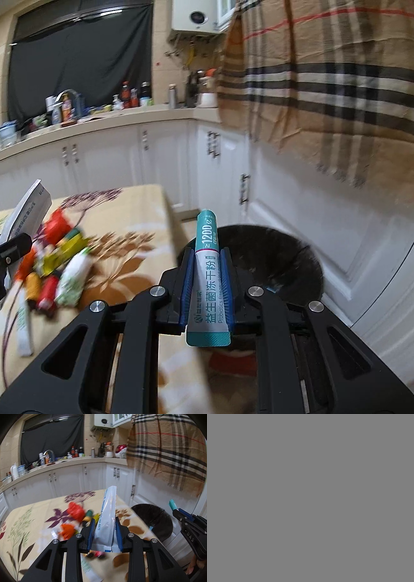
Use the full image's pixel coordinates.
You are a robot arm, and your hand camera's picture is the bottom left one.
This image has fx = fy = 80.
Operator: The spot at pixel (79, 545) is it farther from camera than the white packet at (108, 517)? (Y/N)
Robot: N
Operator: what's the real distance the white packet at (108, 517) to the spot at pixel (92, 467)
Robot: About 110.8 centimetres
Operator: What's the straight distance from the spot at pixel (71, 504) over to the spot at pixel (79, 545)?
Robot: About 24.9 centimetres
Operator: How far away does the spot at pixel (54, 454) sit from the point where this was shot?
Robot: About 113.7 centimetres
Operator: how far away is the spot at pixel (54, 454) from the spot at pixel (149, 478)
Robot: About 165.1 centimetres
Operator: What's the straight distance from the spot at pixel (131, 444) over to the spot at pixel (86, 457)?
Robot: About 117.9 centimetres
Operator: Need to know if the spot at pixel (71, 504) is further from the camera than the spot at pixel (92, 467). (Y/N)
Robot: N
